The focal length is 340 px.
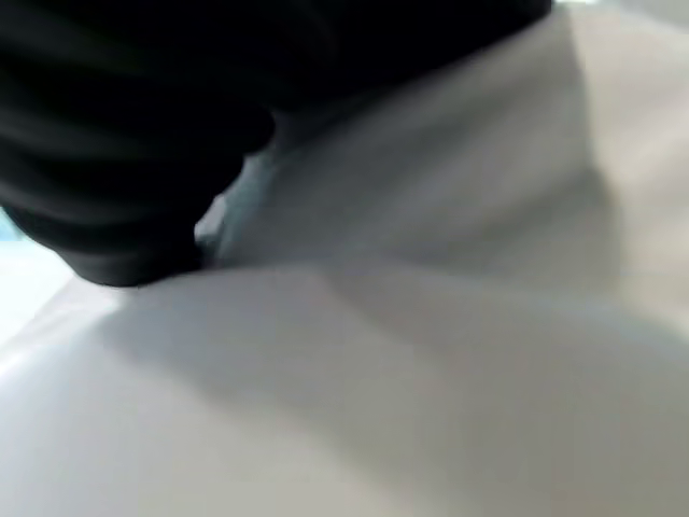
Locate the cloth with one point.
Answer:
[431,355]

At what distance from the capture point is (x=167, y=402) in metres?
0.07

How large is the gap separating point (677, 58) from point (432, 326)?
0.380 ft

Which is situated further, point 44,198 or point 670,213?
point 670,213

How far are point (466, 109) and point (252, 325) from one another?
0.291ft

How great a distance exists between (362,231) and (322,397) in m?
0.04

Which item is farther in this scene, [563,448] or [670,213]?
[670,213]

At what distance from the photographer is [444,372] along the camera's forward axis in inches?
2.47

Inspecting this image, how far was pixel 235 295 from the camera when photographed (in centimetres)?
7.7

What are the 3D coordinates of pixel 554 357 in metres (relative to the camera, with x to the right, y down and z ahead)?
(0.040, 0.015, 0.061)

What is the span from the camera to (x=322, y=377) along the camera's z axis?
0.07 metres

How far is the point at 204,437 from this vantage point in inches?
2.51

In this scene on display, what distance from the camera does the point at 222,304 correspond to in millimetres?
76

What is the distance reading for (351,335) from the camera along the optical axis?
0.224 ft

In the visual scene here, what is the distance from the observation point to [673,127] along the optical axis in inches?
3.60

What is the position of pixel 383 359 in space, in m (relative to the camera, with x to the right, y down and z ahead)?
(0.011, 0.016, 0.065)

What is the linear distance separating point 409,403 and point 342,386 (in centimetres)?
1.2
